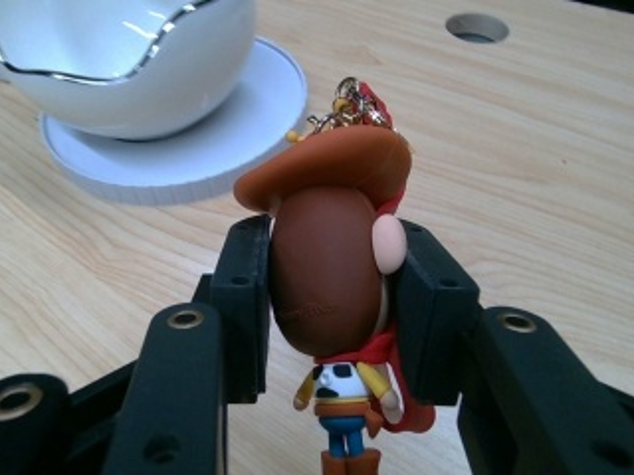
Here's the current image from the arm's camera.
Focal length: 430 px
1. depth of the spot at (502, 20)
361 millimetres
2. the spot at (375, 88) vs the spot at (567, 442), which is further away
The spot at (375, 88)
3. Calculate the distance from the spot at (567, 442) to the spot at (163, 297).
180 millimetres
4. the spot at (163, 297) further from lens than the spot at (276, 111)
No
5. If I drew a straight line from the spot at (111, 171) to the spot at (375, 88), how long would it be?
182 millimetres
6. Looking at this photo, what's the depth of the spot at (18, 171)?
247 millimetres
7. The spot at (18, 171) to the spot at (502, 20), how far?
376 millimetres
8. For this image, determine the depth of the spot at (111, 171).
228 millimetres
